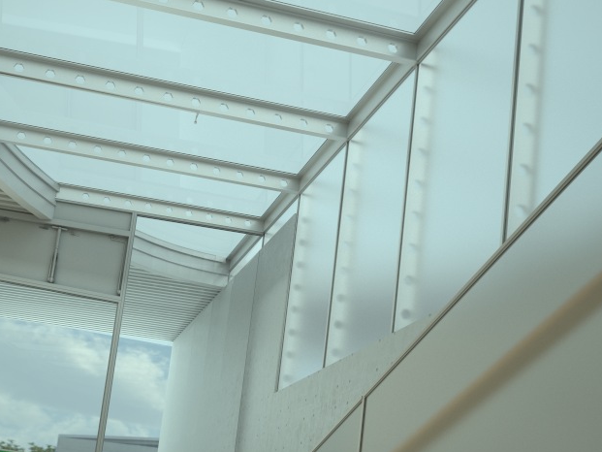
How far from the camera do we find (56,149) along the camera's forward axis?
10.3m

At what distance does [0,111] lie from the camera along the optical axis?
9.90 m

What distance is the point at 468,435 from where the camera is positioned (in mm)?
2368

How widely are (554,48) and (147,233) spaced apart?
7.53 meters

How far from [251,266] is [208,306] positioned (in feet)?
3.06

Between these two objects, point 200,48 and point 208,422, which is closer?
point 200,48

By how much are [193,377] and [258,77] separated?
464 centimetres

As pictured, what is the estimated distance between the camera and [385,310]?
741 centimetres

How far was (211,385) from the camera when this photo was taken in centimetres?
1167

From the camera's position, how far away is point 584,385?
6.35 ft

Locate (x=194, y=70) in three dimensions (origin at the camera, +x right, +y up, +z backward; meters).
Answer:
(-1.09, 1.52, -8.84)

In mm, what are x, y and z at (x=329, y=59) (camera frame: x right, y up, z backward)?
(260, 1546, -8553)

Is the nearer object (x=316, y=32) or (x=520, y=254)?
(x=520, y=254)

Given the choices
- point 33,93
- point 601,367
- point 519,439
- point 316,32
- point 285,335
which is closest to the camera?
point 601,367

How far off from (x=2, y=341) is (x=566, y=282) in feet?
33.1

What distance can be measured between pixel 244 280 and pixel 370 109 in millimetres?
4146

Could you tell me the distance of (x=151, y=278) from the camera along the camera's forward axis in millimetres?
11918

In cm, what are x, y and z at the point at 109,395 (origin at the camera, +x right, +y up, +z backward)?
(-266, -230, -1111)

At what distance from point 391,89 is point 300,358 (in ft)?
10.1

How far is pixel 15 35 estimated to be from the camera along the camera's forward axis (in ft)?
27.5

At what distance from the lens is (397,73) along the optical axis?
851 cm

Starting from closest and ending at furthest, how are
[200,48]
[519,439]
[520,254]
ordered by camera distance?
1. [519,439]
2. [520,254]
3. [200,48]
